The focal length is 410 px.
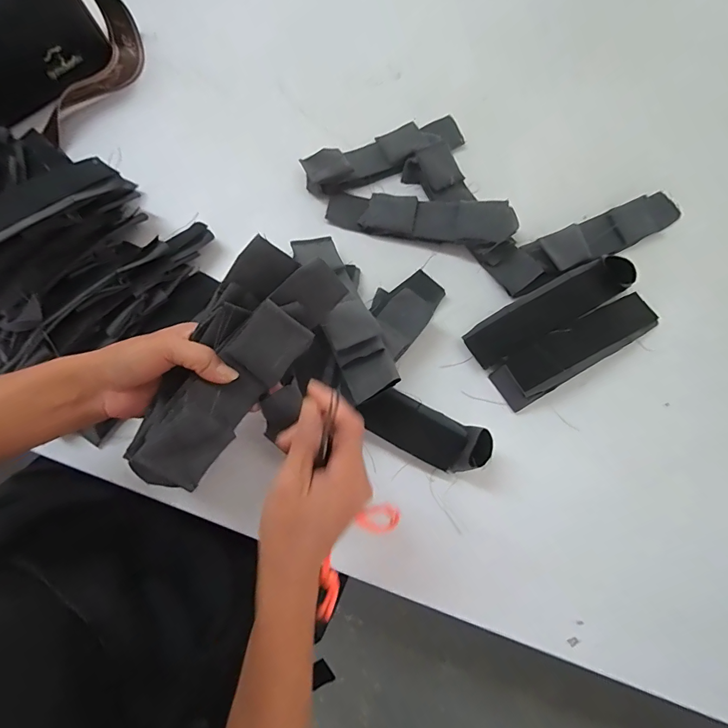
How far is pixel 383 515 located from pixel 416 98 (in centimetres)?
52.7

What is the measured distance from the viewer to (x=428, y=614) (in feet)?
3.39

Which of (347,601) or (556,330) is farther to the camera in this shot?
(347,601)

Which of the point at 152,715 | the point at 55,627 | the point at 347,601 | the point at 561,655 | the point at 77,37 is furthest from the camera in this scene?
the point at 347,601

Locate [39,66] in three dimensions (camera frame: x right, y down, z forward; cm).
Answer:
(-36.6, -33.5, 46.5)

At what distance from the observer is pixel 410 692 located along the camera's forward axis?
0.98 m

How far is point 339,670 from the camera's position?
0.97 meters

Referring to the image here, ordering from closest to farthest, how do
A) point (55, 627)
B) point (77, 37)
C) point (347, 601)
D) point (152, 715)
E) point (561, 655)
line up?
1. point (55, 627)
2. point (152, 715)
3. point (561, 655)
4. point (77, 37)
5. point (347, 601)

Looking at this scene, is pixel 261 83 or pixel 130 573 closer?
pixel 130 573

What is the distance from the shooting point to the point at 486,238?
17.23 inches

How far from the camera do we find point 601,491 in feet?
1.28

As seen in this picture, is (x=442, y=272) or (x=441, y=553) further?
(x=442, y=272)

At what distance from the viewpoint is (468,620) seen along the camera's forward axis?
362mm

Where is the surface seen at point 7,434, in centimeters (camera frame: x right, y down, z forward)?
(-23.8, 4.7, 27.6)

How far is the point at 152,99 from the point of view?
0.51 m

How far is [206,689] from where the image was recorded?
0.36 metres

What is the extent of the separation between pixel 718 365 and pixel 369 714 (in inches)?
40.36

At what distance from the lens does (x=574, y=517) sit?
1.239 ft

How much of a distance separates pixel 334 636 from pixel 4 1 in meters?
1.19

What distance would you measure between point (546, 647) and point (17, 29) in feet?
2.61

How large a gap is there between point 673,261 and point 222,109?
0.57 meters

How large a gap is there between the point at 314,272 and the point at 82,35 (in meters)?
0.44

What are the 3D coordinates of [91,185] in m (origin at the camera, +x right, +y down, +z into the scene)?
(-0.250, -0.164, 0.379)
